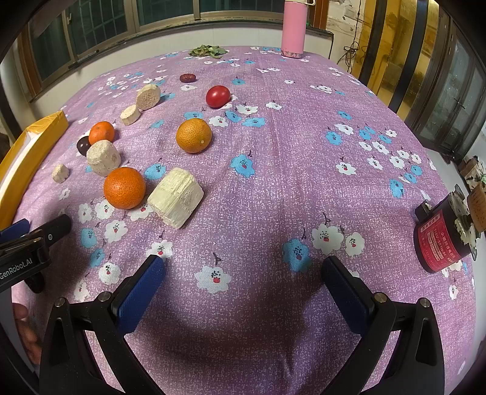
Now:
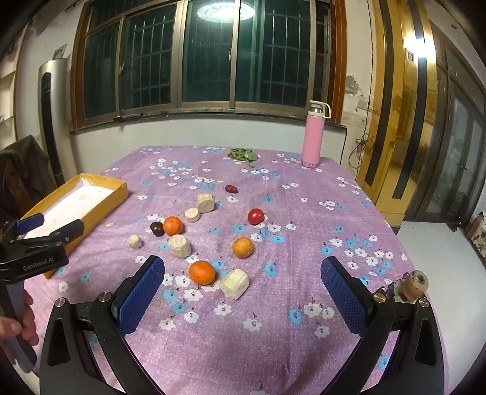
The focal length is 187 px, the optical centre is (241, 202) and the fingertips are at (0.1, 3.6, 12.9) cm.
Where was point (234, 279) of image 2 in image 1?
[167, 187]
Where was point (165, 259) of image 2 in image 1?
[89, 182]
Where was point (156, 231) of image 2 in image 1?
[83, 148]
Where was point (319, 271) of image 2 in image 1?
[329, 169]
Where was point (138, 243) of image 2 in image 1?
[62, 173]
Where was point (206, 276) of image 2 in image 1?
[123, 192]
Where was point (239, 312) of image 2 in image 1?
[187, 254]
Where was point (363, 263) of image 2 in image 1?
[387, 162]
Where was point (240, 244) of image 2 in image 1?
[185, 128]
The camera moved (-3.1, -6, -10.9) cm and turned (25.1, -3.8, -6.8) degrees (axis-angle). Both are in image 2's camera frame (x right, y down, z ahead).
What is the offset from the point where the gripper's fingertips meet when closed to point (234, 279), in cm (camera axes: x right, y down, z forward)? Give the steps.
Same point in image 1: (167, 187)
Lens distortion: small
Corrected for the turn = (167, 187) rotated by (-25.1, 3.8, 6.8) degrees = (175, 263)
Shift in x = 175 - 234 = -59 px
Pixels from centre = 175 - 241 = -66 px
Depth = (focal length * move right - pixels from centre * move ahead) / shift = (187 * (-3.1) - (-66) * (-10.9)) / (-59) = (-579.7 - 719.4) / (-59) = -1299.1 / (-59) = 22.0 cm
Right of the camera ~ -0.9 cm
Down from the camera ~ 9.6 cm
Offset = (right, down, depth) - fingertips = (-0.9, 9.6, 22.0) - (0.1, 3.6, 12.9) = (-1.0, 6.0, 9.1) cm
Between the fingers? no
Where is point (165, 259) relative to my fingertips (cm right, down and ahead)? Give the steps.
Same point in image 1: (89, 182)
Lens distortion: too large to triangulate
Depth by eye ~ 26.5 cm
Right of the camera ~ -11.8 cm
Down from the camera ~ 8.8 cm
Offset = (right, down, depth) - fingertips = (-11.8, 8.8, 26.5) - (0.1, 3.6, 12.9) = (-11.9, 5.2, 13.6) cm
Between the fingers? no
